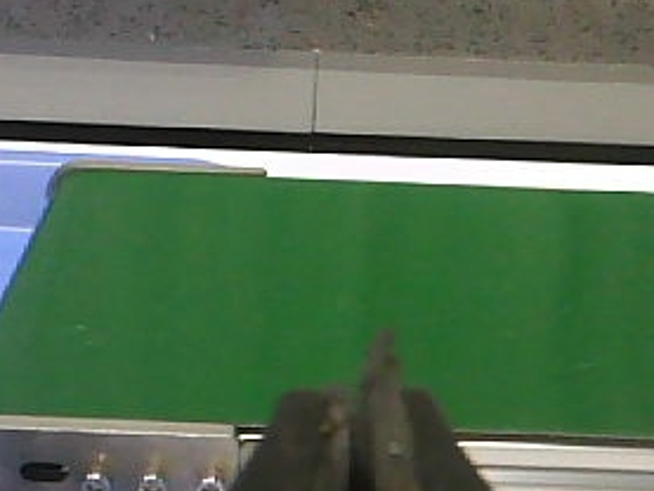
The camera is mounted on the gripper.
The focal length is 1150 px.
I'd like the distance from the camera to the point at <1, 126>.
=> roughly 62.5 cm
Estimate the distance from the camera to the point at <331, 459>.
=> roughly 10.5 cm
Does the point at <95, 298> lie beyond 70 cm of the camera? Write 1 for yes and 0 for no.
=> 0
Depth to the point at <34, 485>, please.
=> roughly 30.2 cm
